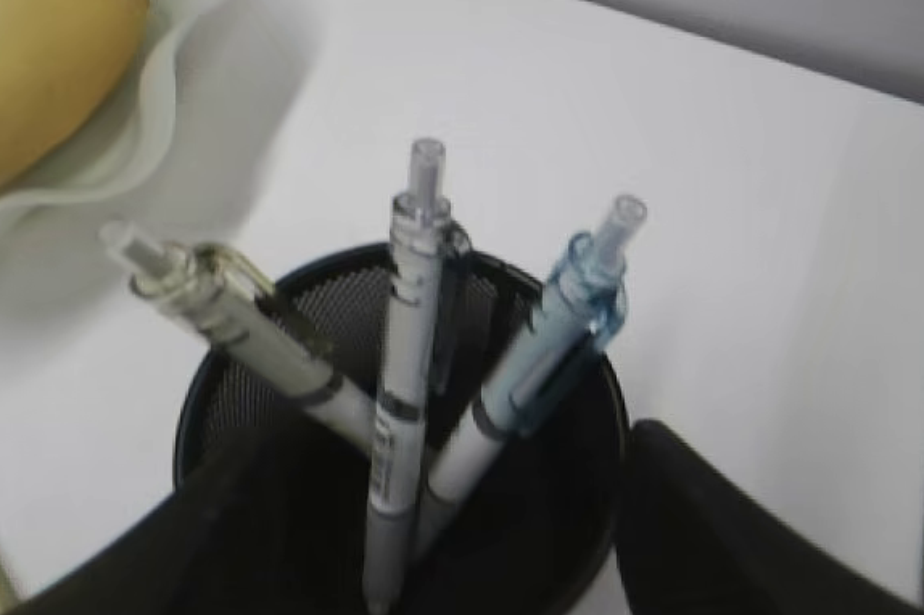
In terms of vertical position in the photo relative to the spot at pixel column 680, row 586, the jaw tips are further up.
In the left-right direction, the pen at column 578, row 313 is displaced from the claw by 2 cm right.
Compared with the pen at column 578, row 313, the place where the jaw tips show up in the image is lower.
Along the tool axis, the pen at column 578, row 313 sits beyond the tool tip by 2 cm.
